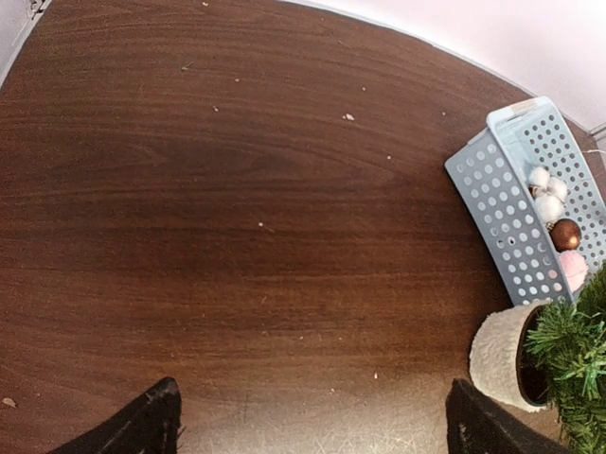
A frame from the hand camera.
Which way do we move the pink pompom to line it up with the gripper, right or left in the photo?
Left
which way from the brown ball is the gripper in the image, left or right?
Left
